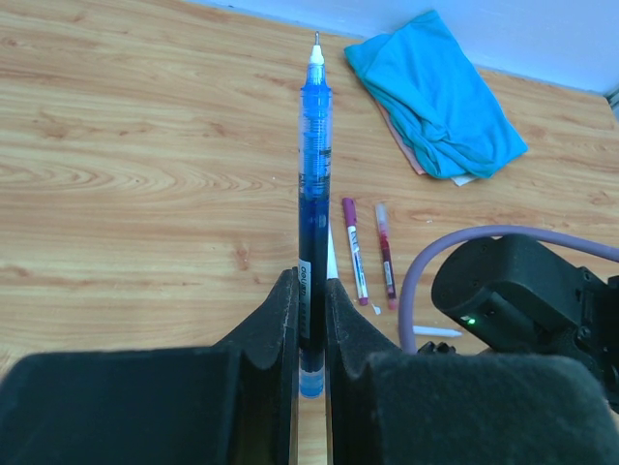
Question: What's the depth to the surface at 157,108? Answer in inches.
Answer: about 18.9 inches

Question: Please identify which of the surface at 85,271 and the surface at 286,215 is nearest the camera.
Answer: the surface at 85,271

Question: I'd like to know the distance between the surface at 85,271 and the surface at 259,147. Answer in inches.
Answer: about 9.9 inches

